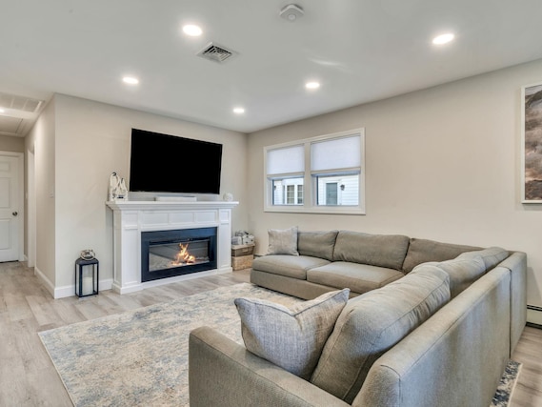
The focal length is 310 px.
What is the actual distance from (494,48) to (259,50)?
82.8 inches

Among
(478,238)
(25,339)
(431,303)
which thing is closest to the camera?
(431,303)

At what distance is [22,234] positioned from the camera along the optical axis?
6363 mm

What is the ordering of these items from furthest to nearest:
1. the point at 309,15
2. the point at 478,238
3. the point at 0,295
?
the point at 0,295
the point at 478,238
the point at 309,15

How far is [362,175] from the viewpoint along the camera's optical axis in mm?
4310

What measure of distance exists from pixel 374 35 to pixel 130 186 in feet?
12.0

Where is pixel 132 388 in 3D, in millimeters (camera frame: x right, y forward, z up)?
(-905, 2022, -1213)

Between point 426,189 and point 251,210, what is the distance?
327 centimetres

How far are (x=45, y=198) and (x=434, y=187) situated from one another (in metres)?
5.31

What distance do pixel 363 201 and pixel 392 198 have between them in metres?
0.43

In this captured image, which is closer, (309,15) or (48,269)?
(309,15)

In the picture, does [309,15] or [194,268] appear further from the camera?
[194,268]

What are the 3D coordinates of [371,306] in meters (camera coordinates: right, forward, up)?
(0.35, 1.06, -0.36)

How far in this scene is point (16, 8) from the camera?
2.19 m

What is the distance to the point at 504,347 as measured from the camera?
6.65ft

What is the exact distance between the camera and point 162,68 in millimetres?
3172

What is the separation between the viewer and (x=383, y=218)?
4100mm

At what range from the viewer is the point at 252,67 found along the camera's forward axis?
314 centimetres

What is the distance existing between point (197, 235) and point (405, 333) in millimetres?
4276

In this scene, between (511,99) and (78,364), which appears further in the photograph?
(511,99)

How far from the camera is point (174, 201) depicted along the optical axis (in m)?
4.69

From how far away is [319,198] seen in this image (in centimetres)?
498

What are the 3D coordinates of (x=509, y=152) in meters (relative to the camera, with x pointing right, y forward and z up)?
(2.43, 3.10, 0.51)
